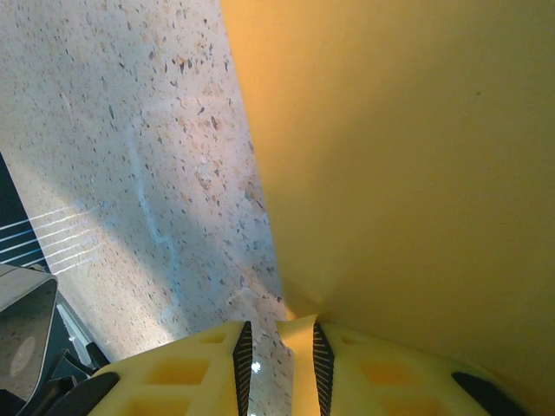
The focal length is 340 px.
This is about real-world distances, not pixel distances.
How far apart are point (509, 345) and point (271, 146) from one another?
0.061 meters

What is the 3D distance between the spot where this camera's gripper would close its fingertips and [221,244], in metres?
0.038

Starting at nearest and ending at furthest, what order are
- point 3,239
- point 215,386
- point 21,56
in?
point 215,386, point 21,56, point 3,239

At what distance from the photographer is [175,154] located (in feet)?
0.379

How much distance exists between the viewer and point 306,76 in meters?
0.068

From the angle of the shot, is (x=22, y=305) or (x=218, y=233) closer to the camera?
(x=22, y=305)

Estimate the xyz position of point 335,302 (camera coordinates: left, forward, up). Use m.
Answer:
(-0.014, 0.085, -0.023)

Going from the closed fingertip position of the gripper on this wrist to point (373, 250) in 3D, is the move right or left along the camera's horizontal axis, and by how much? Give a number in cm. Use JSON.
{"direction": "right", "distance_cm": 1.8}

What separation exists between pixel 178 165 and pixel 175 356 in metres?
0.067

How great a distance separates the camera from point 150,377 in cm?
6.3

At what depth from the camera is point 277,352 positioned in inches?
4.51

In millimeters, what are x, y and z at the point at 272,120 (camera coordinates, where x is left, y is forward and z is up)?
(1, 78, 21)

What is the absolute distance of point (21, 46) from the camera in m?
0.199

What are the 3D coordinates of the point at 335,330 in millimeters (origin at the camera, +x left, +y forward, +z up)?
(-13, 81, -28)

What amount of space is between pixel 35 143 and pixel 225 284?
0.781 ft

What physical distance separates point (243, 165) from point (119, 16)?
6.9 cm

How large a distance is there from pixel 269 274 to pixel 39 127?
0.754 ft

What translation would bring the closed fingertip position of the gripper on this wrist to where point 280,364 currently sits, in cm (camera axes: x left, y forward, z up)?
(0.1, 2.3, -1.8)

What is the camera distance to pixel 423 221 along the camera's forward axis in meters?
0.061

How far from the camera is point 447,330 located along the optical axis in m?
0.065

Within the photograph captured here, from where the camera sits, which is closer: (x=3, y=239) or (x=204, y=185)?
(x=204, y=185)

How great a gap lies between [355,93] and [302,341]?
69 mm

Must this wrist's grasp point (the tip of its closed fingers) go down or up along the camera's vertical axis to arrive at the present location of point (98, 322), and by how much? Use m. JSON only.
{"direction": "down", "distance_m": 0.085}

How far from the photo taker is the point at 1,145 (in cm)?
40.6

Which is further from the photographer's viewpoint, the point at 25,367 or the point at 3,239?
the point at 3,239

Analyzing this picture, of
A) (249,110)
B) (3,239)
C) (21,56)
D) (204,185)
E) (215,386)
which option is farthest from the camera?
(3,239)

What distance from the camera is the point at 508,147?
1.89 inches
